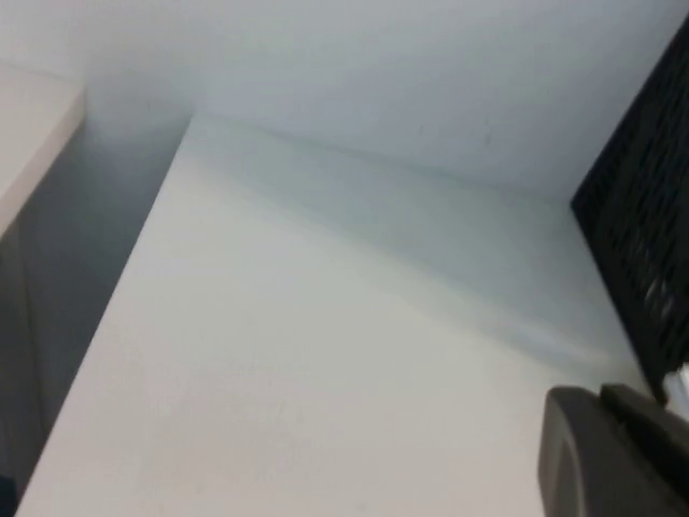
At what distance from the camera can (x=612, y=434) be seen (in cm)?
9.1

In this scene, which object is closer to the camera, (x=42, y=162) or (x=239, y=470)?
(x=239, y=470)

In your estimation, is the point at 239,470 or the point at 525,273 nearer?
the point at 239,470

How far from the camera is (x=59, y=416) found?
33.4cm

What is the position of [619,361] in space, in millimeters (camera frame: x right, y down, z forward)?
(205, 69, 482)

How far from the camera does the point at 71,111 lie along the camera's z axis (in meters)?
0.578

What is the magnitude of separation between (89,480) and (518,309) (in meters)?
0.327

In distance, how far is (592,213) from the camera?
614mm

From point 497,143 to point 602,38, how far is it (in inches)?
4.95

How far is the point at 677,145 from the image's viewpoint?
1.652 ft

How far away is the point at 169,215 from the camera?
1.602ft

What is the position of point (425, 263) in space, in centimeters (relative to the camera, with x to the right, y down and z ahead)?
(6.9, -0.3, 52.2)

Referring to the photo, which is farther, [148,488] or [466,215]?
[466,215]

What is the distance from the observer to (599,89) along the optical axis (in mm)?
589

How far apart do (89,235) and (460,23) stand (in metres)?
0.444

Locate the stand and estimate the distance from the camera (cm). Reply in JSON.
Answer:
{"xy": [647, 248], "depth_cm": 51.1}

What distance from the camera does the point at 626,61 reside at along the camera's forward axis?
571 millimetres

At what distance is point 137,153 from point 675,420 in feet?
2.036
